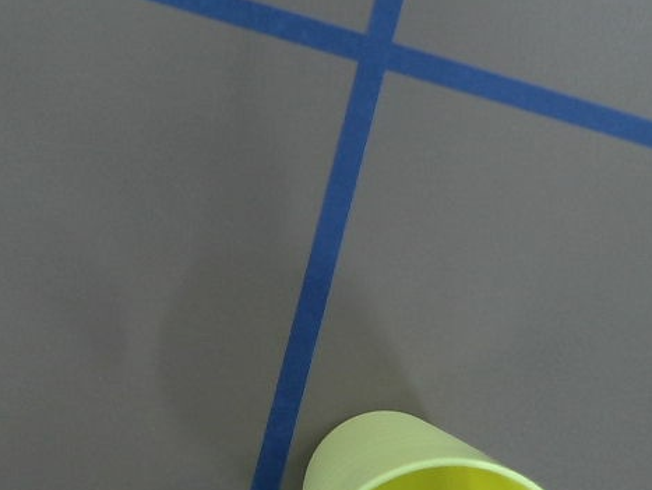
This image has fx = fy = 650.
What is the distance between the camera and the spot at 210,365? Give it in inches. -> 9.0
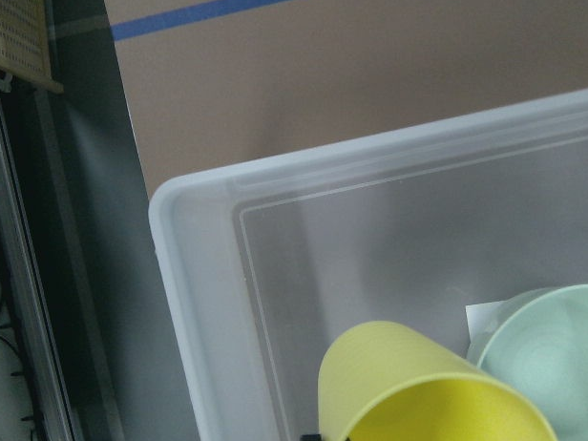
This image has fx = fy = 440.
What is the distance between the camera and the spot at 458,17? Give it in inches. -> 10.2
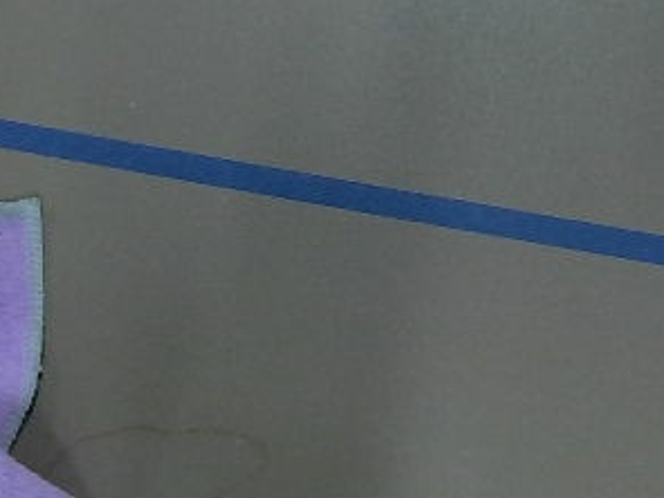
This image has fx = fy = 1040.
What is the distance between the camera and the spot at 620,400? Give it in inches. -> 13.8
